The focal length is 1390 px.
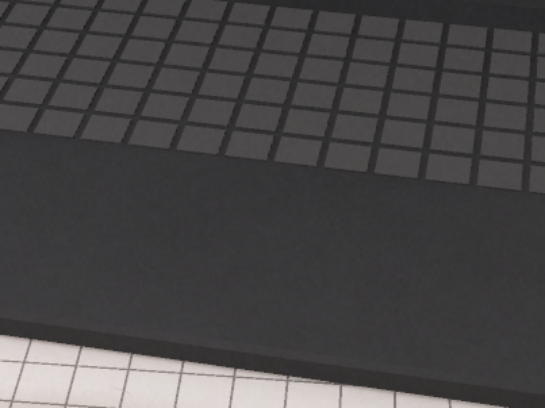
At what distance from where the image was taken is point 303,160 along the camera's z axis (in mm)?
526

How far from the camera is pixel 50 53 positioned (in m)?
0.583

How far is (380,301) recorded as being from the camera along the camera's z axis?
46.7 centimetres

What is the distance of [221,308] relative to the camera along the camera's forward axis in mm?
463

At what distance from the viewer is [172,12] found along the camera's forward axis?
1.994 feet

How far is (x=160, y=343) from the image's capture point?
1.493ft

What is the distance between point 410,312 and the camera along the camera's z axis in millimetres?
463

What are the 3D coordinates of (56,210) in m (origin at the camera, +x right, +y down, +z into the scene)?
(-0.078, 0.002, 0.503)

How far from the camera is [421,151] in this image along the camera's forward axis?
532 mm

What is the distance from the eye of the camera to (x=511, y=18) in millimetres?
608
